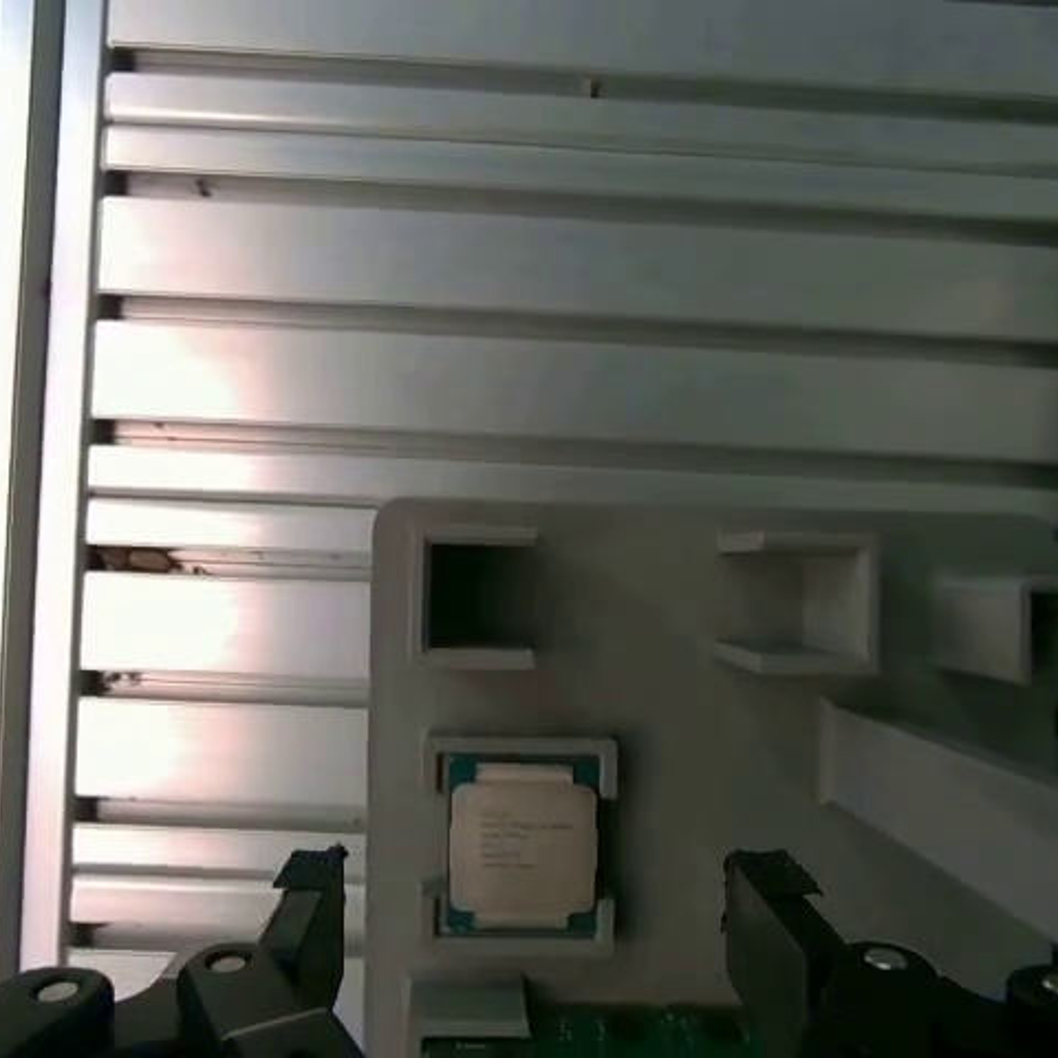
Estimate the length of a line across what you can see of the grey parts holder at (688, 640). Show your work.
Real size ≈ 15.5 cm
Edge pixels: (709, 1003), (718, 510)
Size in the image = √((718 - 709)² + (1003 - 510)²) = 493 px
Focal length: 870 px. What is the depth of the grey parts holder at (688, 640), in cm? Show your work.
Depth = focal length · real size / size in the image = 870 · 15.5 / 493 = 27.4 cm
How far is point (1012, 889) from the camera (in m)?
0.174
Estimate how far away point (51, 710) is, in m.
0.272
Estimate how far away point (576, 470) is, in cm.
27.8
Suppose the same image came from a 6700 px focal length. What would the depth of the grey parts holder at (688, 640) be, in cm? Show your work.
Depth = focal length · real size / size in the image = 6700 · 15.5 / 493 = 210.6 cm
